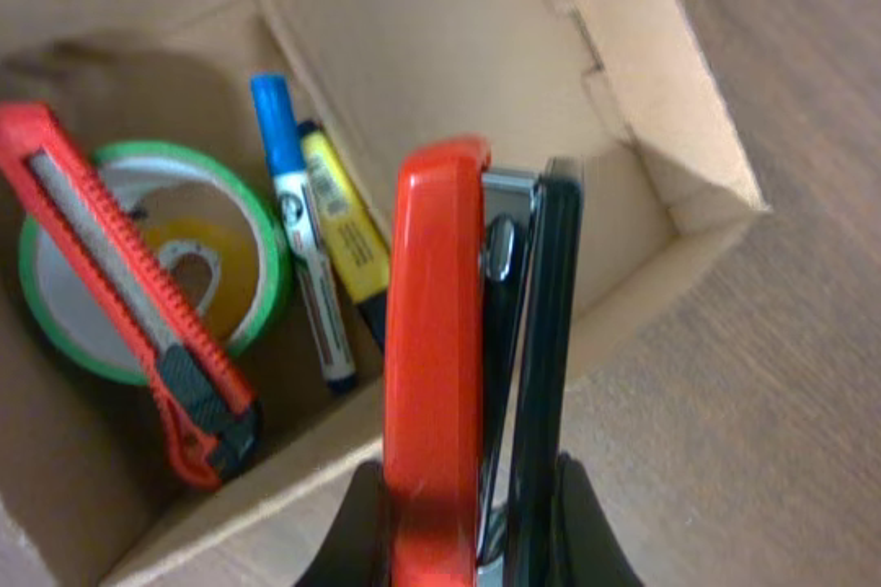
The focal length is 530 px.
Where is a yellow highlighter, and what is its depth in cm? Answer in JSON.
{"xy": [354, 243], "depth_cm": 23.8}
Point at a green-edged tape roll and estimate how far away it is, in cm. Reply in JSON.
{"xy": [206, 222], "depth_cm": 23.6}
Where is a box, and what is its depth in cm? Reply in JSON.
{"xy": [571, 79], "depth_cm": 23.9}
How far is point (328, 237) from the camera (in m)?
0.236
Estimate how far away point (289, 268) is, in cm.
22.7
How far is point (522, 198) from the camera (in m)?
0.078
